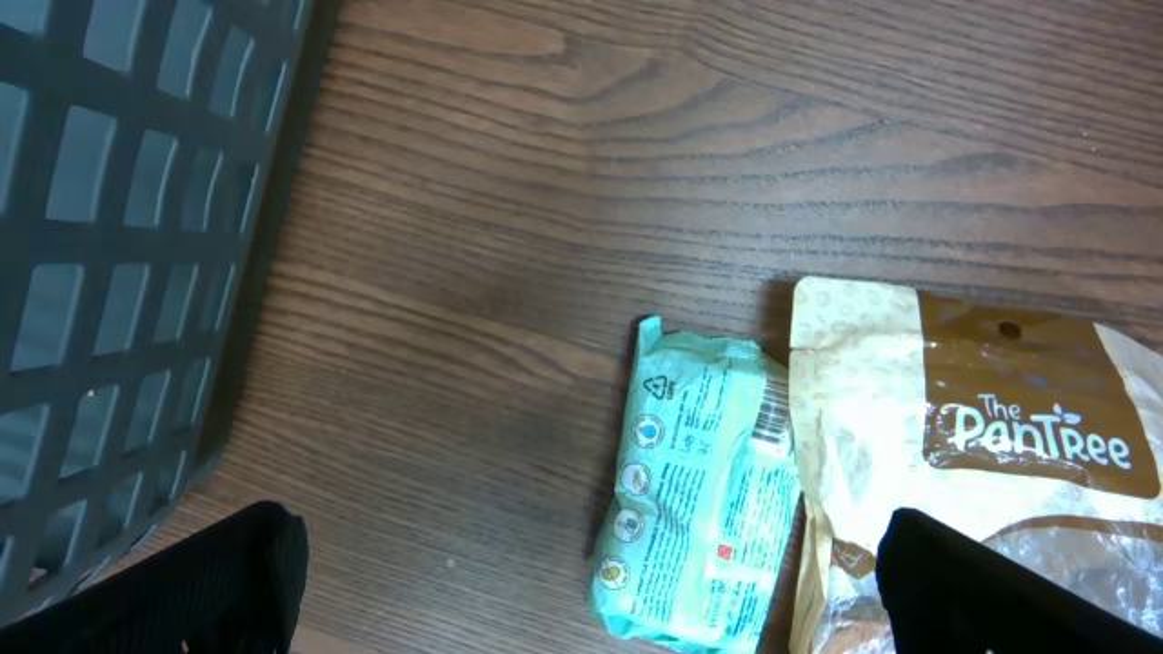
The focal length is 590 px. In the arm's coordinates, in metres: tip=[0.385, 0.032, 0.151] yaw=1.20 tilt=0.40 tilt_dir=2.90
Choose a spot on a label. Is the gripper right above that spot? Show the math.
Label: at (1031, 407)
Where the gripper would land: (602, 387)
Error right in the image ~ 0.145 m
Error up in the image ~ 0.003 m
Image right, in the arm's axes = (cos(yaw), sin(yaw)) = (cos(1.20), sin(1.20)) = (0.362, 0.932)
Image up, in the arm's axes = (-sin(yaw), cos(yaw)) = (-0.932, 0.362)
Move = error right * image right + error up * image up = 0.145 * (0.362, 0.932) + 0.003 * (-0.932, 0.362) = (0.050, 0.136) m
Target = tip + move = (0.385, 0.032) + (0.050, 0.136) = (0.435, 0.168) m
Distance to move = sqrt(0.050**2 + 0.136**2) = 0.145 m
Lined up (within 0.02 m)? 0.145 >= 0.02, so no
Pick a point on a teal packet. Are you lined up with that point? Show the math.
Teal packet: at (696, 529)
Where the gripper would land: (602, 387)
Error right in the image ~ 0.038 m
Error up in the image ~ -0.051 m
Image right, in the arm's axes = (cos(yaw), sin(yaw)) = (cos(1.20), sin(1.20)) = (0.362, 0.932)
Image up, in the arm's axes = (-sin(yaw), cos(yaw)) = (-0.932, 0.362)
Move = error right * image right + error up * image up = 0.038 * (0.362, 0.932) + (-0.051) * (-0.932, 0.362) = (0.061, 0.017) m
Target = tip + move = (0.385, 0.032) + (0.061, 0.017) = (0.446, 0.049) m
Distance to move = sqrt(0.061**2 + 0.017**2) = 0.063 m
Lined up (within 0.02 m)? 0.063 >= 0.02, so no
